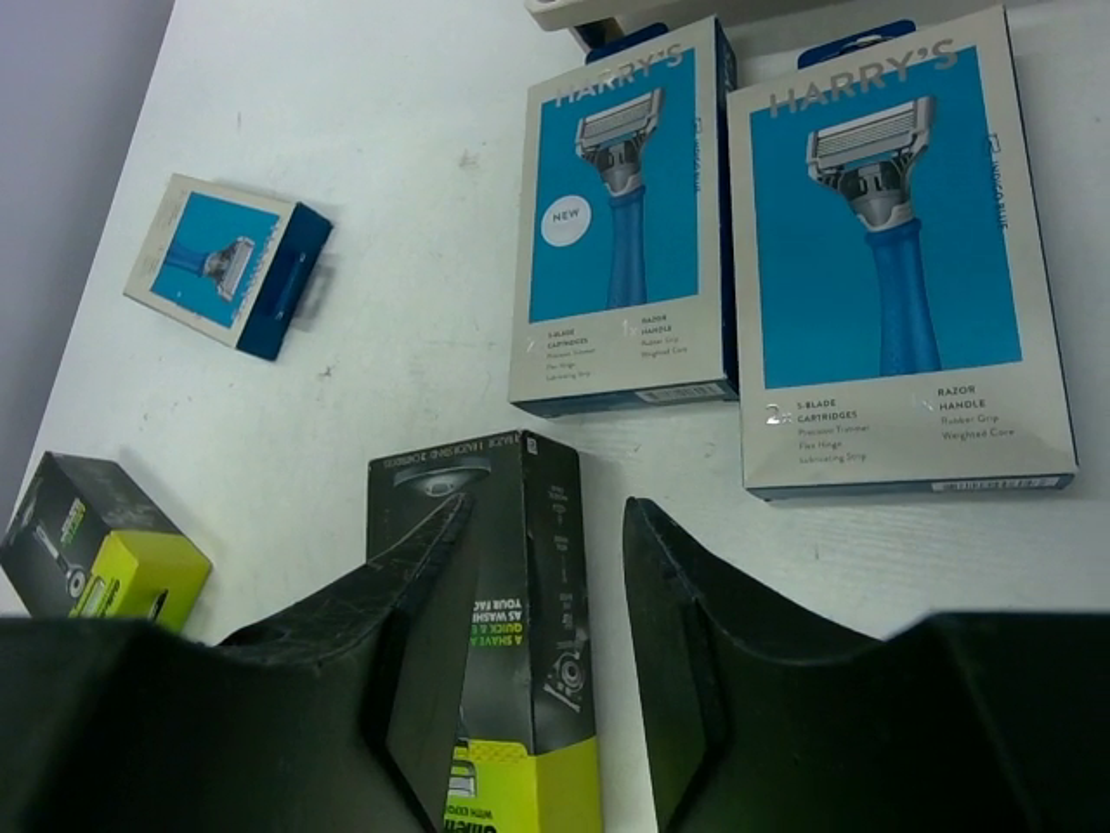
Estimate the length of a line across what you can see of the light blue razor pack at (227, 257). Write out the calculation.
True size ~ 10.8 cm
Edge pixels: (197, 328), (254, 195)
Size in the image = sqrt((254 - 197)**2 + (328 - 195)**2) = 145 px
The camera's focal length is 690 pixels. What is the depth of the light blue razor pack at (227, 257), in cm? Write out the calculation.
Distance from the camera = focal length * true size / size in the image = 690 * 10.8 / 145 = 51.4 cm
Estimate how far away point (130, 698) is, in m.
0.037
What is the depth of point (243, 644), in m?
0.069
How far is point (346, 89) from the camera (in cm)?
53.9
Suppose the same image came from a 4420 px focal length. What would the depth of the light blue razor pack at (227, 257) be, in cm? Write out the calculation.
Distance from the camera = focal length * true size / size in the image = 4420 * 10.8 / 145 = 329.2 cm
